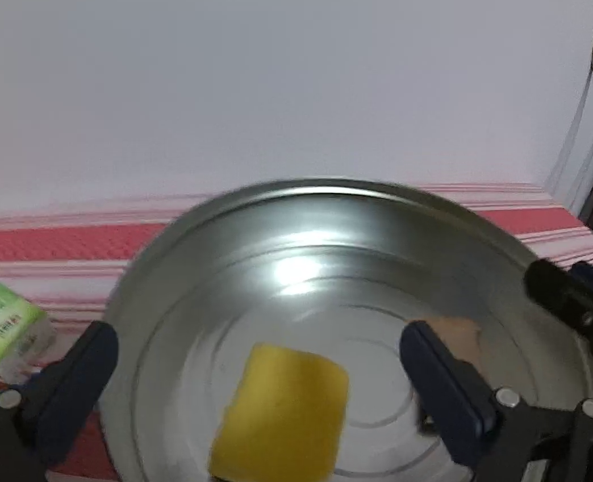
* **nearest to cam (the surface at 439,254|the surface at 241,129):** The surface at 439,254.
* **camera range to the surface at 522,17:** 0.303 m.
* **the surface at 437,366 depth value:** 0.085 m.
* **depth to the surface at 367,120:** 0.350 m.
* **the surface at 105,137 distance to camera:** 0.274 m.
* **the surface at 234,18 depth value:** 0.244 m.
